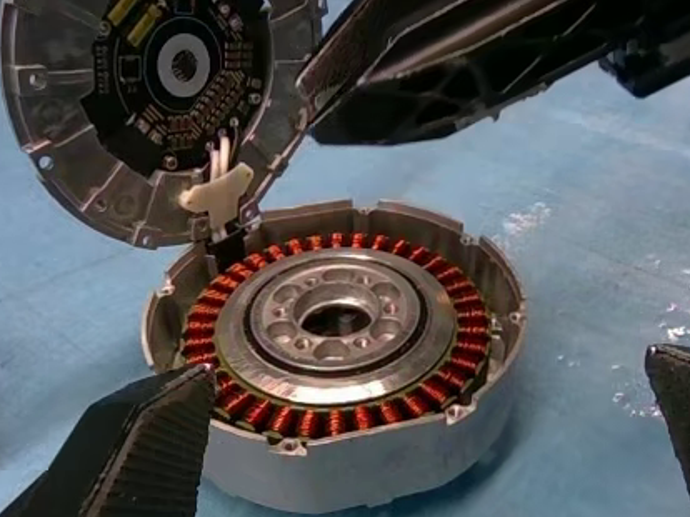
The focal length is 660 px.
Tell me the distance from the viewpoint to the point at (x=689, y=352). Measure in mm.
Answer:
92
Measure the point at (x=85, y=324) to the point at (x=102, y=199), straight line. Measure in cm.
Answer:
7.0
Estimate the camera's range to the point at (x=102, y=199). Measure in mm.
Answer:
147
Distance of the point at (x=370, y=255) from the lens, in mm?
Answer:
170
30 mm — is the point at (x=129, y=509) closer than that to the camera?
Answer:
no
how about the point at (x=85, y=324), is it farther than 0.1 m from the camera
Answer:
yes
